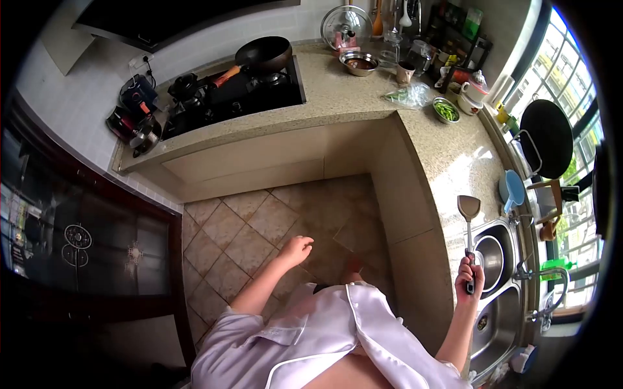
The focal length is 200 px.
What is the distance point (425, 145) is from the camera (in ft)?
2.31

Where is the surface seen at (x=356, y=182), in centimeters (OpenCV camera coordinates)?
(40.8, -6.2, 154.7)

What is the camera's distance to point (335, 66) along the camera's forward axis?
3.065 feet

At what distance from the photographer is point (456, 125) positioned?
0.73m

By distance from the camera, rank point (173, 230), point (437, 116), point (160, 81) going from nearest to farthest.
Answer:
point (437, 116)
point (160, 81)
point (173, 230)

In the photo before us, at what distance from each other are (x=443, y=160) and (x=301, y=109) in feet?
2.08

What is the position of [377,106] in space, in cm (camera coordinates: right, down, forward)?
(32.2, -37.0, 79.0)

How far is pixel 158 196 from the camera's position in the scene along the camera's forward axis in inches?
49.69

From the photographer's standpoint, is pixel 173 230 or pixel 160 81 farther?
pixel 173 230

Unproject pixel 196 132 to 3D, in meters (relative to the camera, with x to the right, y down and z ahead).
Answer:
(-0.519, -0.277, 0.836)

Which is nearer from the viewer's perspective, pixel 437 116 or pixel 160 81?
pixel 437 116

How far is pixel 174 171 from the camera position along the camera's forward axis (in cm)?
125.9

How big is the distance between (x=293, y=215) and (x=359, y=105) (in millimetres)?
938

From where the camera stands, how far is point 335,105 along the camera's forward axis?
2.641 feet

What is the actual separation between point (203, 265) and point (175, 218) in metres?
0.51

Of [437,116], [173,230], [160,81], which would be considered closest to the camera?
[437,116]

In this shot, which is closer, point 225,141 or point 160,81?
point 225,141

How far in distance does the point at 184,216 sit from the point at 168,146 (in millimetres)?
935

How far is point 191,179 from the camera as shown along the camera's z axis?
1382 millimetres

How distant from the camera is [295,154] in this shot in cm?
131.6

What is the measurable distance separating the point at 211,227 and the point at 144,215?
0.58 metres

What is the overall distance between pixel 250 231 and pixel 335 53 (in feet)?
4.51

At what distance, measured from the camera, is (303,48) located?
984mm
